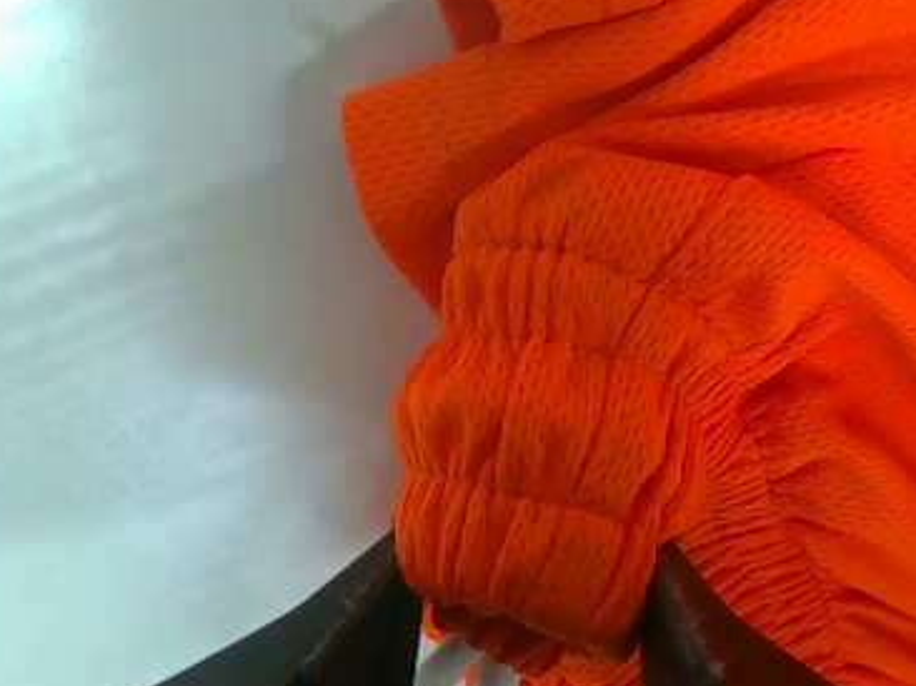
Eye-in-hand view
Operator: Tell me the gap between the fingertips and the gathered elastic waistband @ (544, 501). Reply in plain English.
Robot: Distance from the claw tips to the gathered elastic waistband @ (544, 501) is estimated at 2 cm.
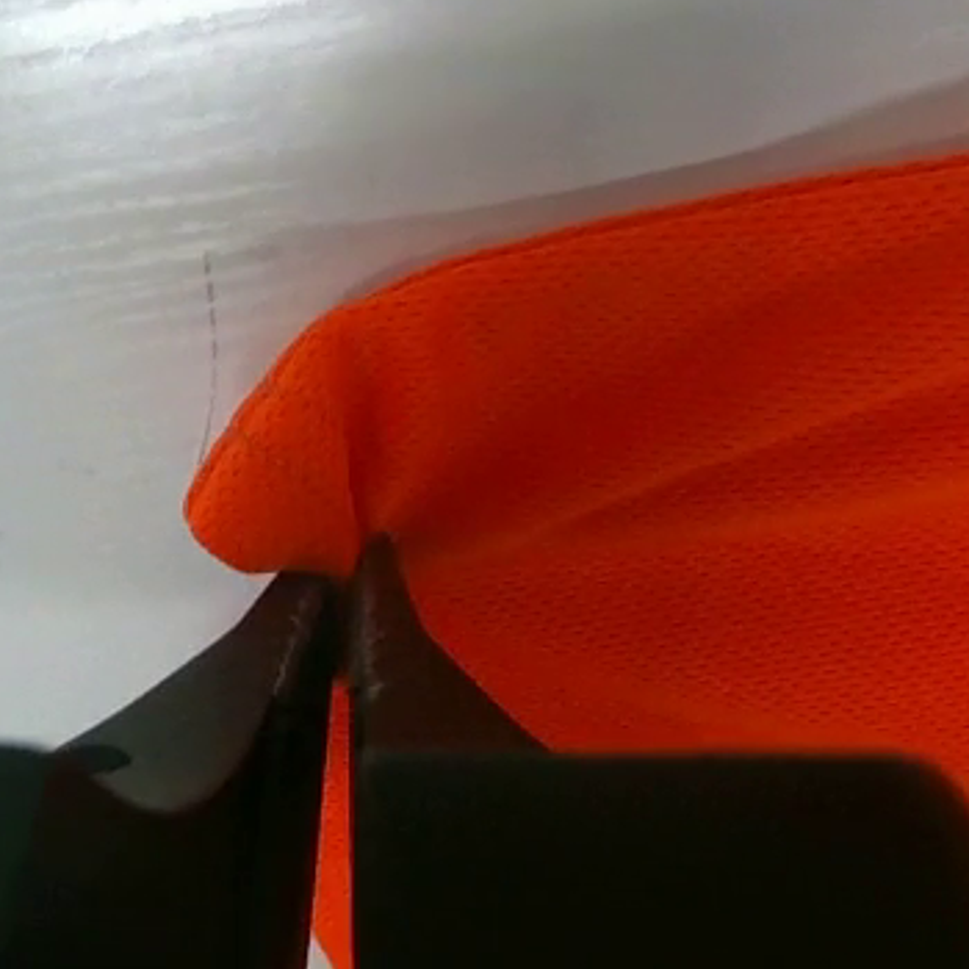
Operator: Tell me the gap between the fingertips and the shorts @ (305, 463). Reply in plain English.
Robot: Distance from the claw tips to the shorts @ (305, 463) is estimated at 2 cm.
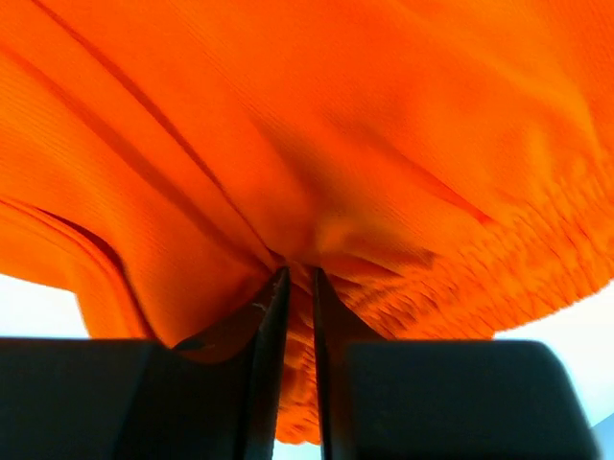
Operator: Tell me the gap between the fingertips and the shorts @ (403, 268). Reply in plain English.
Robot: Distance from the claw tips to the shorts @ (403, 268) is estimated at 4 cm.
